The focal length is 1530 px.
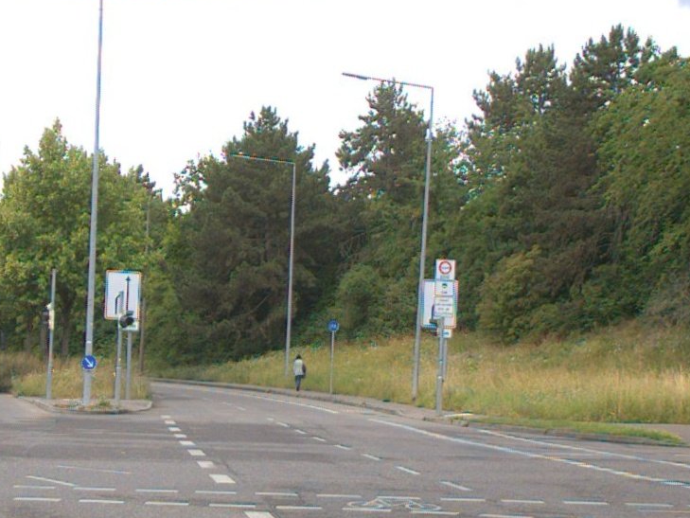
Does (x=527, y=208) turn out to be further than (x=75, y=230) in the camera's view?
Yes

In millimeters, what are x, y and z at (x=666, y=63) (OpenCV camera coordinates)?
(14275, -8235, 71173)

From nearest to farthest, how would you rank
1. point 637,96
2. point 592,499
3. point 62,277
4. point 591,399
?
point 592,499
point 591,399
point 62,277
point 637,96

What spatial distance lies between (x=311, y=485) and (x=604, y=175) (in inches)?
2334

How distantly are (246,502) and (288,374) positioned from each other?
6335 centimetres

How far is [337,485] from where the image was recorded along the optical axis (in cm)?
1905

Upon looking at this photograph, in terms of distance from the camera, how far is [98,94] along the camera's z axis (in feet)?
139

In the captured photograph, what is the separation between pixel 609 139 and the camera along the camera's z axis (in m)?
69.2

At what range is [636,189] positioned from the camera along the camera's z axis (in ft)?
227

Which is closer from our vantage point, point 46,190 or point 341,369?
point 46,190

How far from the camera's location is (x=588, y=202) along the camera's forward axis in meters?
71.7

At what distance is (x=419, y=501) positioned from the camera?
667 inches

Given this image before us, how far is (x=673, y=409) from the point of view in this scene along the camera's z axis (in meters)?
39.9

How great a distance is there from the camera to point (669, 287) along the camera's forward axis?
66.5 meters

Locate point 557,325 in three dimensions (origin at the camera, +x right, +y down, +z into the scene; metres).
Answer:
(9.60, 2.93, 71.28)

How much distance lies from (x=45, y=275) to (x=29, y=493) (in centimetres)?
4454

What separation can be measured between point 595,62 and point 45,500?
6013 centimetres

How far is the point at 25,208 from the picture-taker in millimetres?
62167

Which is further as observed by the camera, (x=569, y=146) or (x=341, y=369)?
(x=341, y=369)

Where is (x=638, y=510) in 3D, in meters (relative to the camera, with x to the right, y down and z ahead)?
(3.10, 2.55, 16.59)

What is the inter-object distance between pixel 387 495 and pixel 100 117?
26897mm

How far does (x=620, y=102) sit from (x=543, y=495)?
157 feet

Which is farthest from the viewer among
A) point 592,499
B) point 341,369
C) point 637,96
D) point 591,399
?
point 341,369
